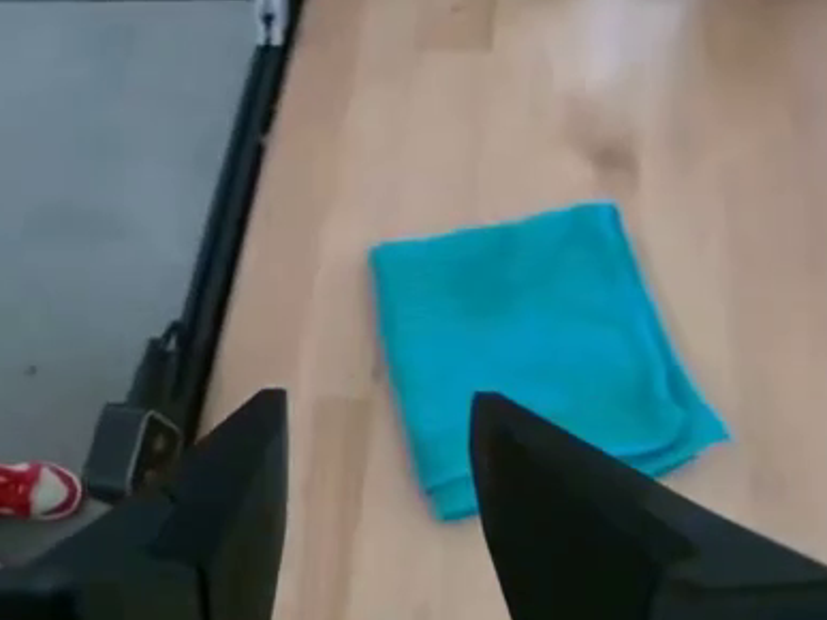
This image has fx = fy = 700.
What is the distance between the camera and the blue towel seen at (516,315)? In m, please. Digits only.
0.390
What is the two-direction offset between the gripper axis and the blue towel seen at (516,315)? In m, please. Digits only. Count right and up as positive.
(0.091, -0.086)
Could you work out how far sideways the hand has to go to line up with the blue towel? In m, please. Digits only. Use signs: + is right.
0.091
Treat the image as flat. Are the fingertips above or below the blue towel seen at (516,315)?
below
